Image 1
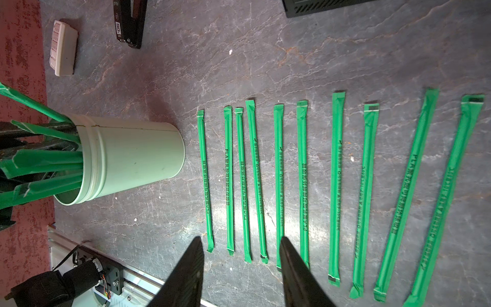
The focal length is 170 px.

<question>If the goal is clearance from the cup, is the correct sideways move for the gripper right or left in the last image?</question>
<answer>Right.</answer>
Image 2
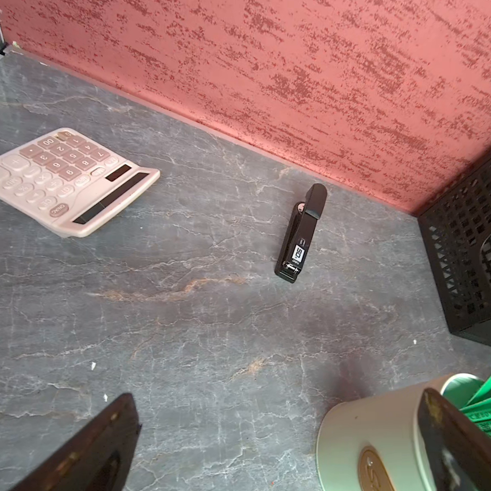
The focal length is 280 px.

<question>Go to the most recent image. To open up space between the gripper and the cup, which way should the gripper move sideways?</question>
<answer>Left.</answer>
